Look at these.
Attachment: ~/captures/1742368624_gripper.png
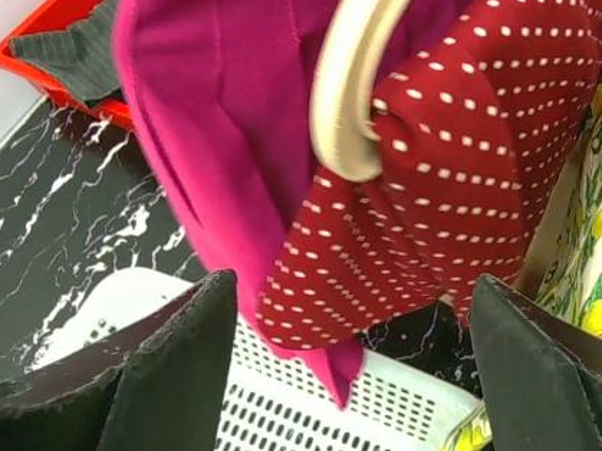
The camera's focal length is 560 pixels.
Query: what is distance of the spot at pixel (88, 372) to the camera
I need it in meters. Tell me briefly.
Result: The spot at pixel (88, 372) sits about 0.088m away.
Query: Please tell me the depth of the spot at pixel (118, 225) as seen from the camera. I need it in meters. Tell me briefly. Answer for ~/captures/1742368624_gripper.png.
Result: Its depth is about 0.656m.
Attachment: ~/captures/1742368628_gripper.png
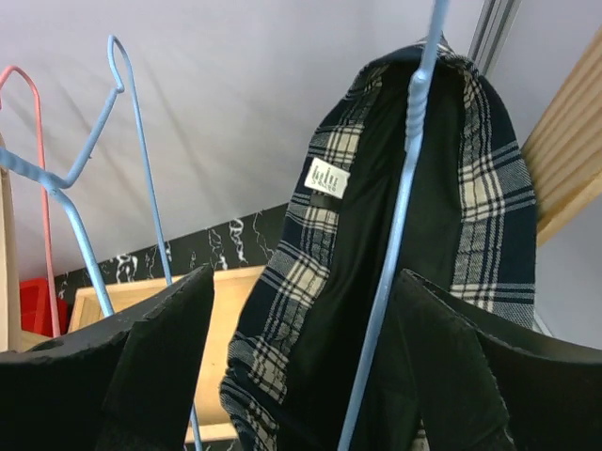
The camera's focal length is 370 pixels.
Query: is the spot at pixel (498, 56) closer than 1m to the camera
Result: Yes
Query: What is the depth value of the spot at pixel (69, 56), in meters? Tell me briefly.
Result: The spot at pixel (69, 56) sits about 0.376m away.
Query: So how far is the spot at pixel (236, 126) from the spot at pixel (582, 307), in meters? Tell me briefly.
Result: Roughly 0.530m in a straight line.
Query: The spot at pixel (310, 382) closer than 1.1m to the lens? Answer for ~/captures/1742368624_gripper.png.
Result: Yes
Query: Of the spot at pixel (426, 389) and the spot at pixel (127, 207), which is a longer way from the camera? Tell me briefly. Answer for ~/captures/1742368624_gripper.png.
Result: That's the spot at pixel (127, 207).
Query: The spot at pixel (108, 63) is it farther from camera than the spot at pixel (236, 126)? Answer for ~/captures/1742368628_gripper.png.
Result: No
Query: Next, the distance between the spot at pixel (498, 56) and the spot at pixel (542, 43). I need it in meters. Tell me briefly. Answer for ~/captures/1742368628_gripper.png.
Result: Estimated: 0.083m.
